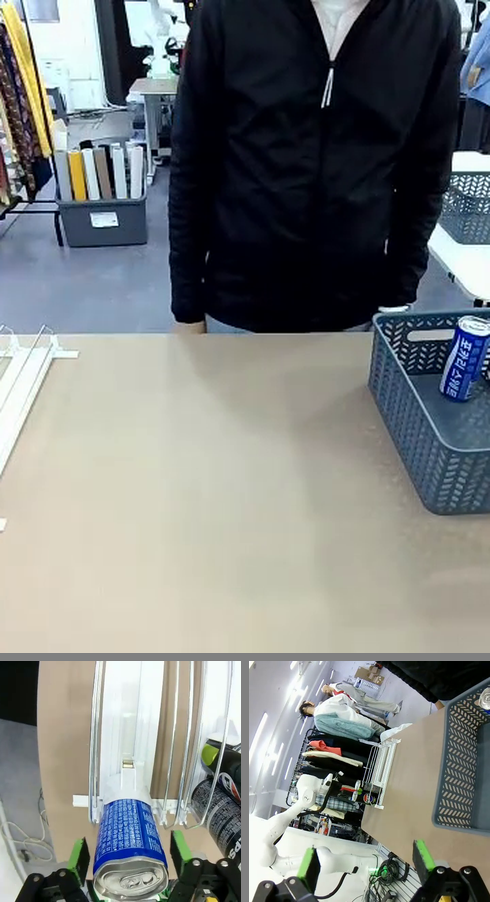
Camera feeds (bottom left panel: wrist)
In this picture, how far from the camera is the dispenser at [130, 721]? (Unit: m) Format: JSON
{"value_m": 0.198}

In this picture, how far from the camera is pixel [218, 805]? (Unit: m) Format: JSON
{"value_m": 0.170}

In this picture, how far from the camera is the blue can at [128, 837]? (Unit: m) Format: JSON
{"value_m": 0.115}

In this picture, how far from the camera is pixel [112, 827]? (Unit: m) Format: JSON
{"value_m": 0.129}

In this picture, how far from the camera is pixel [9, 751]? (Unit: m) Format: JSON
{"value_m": 1.100}

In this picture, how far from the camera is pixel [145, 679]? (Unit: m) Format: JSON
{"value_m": 0.180}

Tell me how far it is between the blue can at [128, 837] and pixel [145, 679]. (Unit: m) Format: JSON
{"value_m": 0.164}

